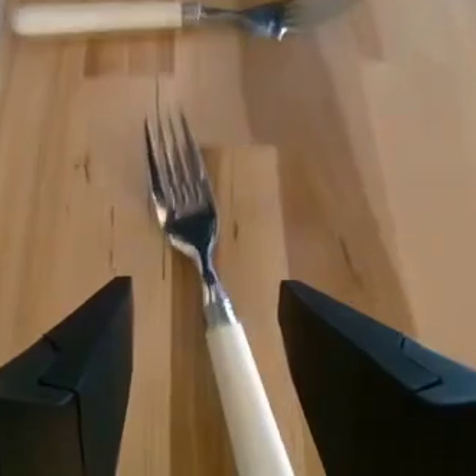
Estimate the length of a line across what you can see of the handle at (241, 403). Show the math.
Physical size: about 1.5 cm
Opposite edges: (223, 410), (266, 396)
Apparent size = sqrt((266 - 223)^2 + (410 - 396)^2) = 45 px
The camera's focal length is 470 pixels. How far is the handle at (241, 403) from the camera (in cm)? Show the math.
Distance = focal length * physical size / apparent size = 470 * 1.5 / 45 = 15.7 cm
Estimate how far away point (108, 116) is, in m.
0.211
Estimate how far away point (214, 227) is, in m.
0.184
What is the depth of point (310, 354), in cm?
8.5
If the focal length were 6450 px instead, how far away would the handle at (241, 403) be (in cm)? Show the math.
Distance = focal length * physical size / apparent size = 6450 * 1.5 / 45 = 215.0 cm
